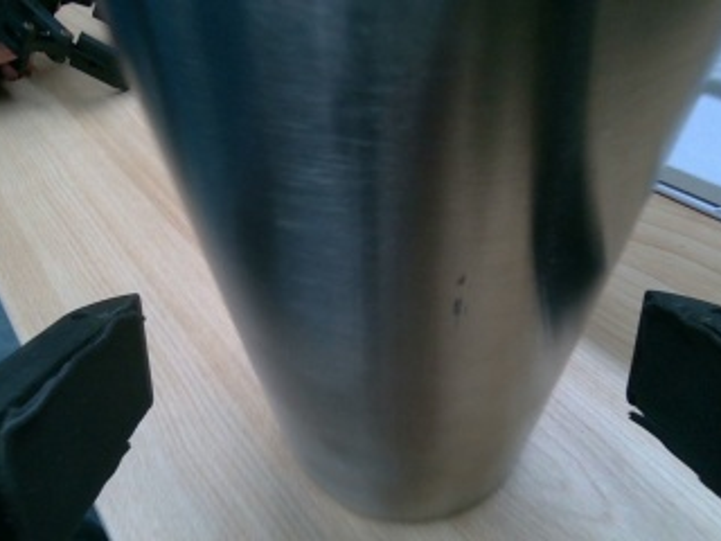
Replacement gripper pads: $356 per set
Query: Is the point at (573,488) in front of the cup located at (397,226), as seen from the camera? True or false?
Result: false
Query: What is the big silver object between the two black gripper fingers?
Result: It is a metal cup or tumbler that narrows toward its base.
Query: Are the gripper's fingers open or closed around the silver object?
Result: The fingers are open, with a gap on each side of the object.
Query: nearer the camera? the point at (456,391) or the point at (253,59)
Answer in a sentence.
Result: For the point at (456,391) versus the point at (253,59), closer to the camera is the point at (253,59).
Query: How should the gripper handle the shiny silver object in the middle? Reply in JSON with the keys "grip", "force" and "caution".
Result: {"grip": "close both fingers evenly on opposite sides", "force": "firm but gentle", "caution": "the smooth, tapered sides may slip, and there may be liquid inside, so keep it level"}
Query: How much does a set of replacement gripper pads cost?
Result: $356 per set
